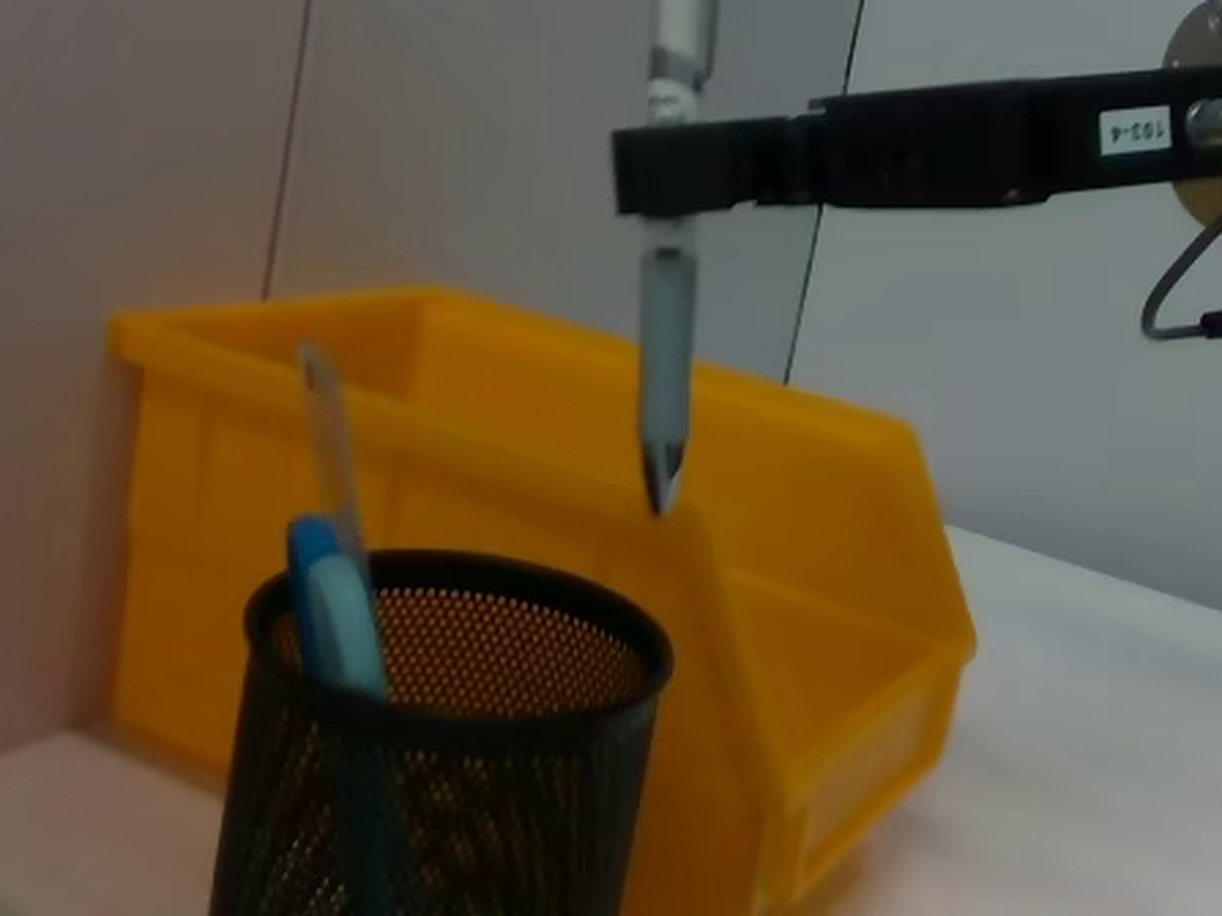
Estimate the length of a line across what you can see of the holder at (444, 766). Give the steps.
True size ≈ 7.7 cm
Opposite edges: (237, 721), (647, 771)
Size in pixels = √((647 − 237)² + (771 − 721)²) = 413 px
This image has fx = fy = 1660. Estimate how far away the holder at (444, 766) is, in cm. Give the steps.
Depth = focal length × true size / size in pixels = 1660 × 7.7 / 413 = 30.9 cm
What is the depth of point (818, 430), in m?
0.512
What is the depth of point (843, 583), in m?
0.511
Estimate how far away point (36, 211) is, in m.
0.421
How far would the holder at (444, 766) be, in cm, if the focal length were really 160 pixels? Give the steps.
Depth = focal length × true size / size in pixels = 160 × 7.7 / 413 = 3.0 cm
